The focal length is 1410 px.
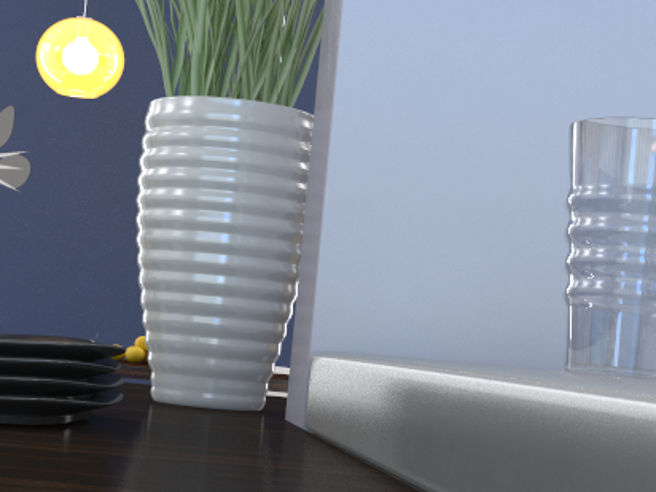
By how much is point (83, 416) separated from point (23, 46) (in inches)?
264

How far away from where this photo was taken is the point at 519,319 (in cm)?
100

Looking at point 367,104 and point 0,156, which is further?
point 0,156

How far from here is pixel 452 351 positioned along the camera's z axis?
1.00m

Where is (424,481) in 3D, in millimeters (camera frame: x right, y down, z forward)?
(40, 99, 590)

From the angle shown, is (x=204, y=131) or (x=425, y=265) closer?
(x=425, y=265)

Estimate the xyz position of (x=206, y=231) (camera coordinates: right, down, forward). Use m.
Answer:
(-0.10, -0.01, 1.11)

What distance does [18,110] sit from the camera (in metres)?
7.25

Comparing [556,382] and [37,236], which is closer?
[556,382]

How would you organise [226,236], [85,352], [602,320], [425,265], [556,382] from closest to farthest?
[556,382] < [602,320] < [85,352] < [425,265] < [226,236]

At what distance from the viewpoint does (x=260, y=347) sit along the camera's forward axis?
1134 millimetres

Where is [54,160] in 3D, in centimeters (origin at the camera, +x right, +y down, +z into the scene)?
(-141, -44, 727)

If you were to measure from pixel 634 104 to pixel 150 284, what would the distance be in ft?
1.32

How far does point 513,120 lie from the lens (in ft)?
3.32

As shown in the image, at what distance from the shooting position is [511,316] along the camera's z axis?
100 centimetres

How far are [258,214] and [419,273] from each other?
0.17 m

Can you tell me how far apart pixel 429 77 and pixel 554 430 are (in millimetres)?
606

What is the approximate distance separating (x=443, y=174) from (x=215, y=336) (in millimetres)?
238

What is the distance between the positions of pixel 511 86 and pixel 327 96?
0.13m

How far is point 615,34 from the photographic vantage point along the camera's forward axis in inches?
40.4

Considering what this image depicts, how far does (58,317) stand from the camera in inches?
284

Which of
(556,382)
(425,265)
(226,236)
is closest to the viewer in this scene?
(556,382)

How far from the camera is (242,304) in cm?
112
